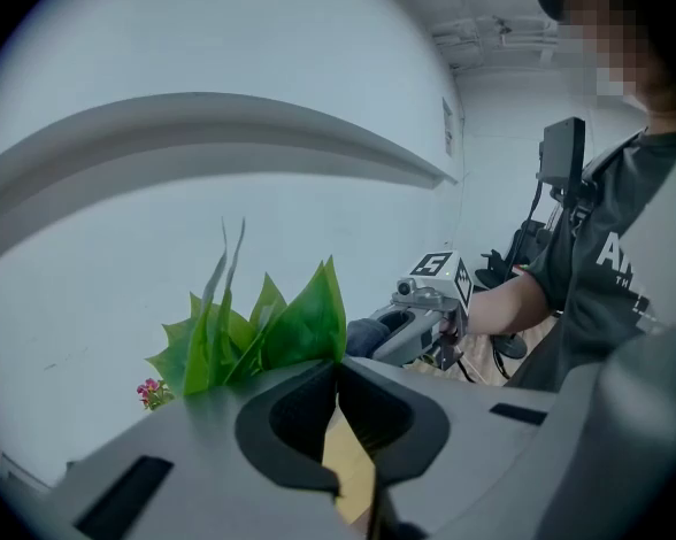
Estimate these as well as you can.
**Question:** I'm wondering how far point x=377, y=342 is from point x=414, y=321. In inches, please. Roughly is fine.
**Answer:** About 2in.

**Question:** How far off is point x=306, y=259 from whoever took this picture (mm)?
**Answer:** About 704mm.

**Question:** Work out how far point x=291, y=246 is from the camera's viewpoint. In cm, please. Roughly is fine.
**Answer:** About 64cm.

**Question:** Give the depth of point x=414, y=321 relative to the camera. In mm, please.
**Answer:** About 185mm.

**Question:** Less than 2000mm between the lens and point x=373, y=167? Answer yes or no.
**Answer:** Yes.

